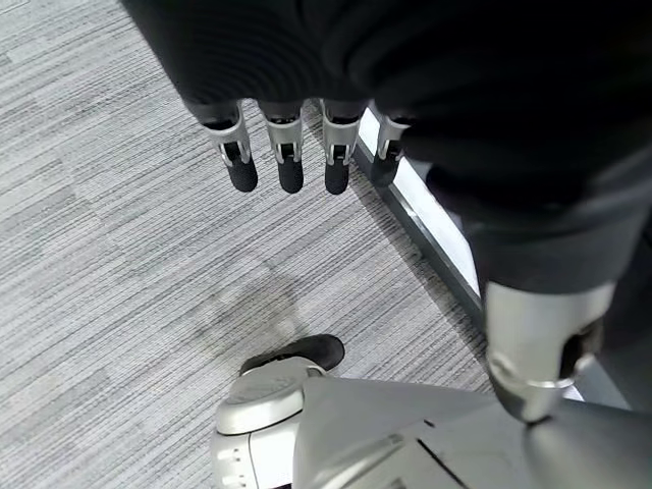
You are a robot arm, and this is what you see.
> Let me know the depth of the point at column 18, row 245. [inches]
around 22.0 inches
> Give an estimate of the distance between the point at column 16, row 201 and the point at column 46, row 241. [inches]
around 3.8 inches
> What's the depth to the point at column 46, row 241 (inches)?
around 22.2 inches
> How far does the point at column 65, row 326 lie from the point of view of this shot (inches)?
around 21.4 inches
